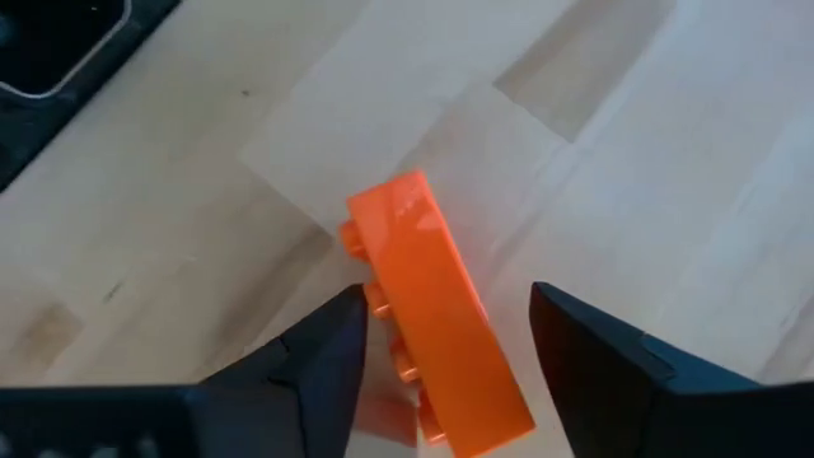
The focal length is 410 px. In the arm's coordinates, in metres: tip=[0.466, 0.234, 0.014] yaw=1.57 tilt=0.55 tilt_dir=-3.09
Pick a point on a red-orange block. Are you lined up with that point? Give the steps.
Red-orange block: pixel (436, 332)
Where the gripper would land: (453, 300)
Gap right in the picture: about -0.005 m
Gap up in the picture: about -0.007 m
Picture right, in the arm's axes = (cos(yaw), sin(yaw)) = (cos(1.57), sin(1.57)) = (0.001, 1.000)
Picture up, in the arm's axes = (-sin(yaw), cos(yaw)) = (-1.000, 0.001)
Move = gap right * picture right + gap up * picture up = -0.005 * (0.001, 1.000) + (-0.007) * (-1.000, 0.001) = (0.007, -0.005) m
Goal = tip + move = (0.466, 0.234) + (0.007, -0.005) = (0.473, 0.229) m
Distance to move = sqrt(0.007^2 + (-0.005)^2) = 0.009 m
Lined up (within 0.02 m)? 0.009 < 0.02, so yes
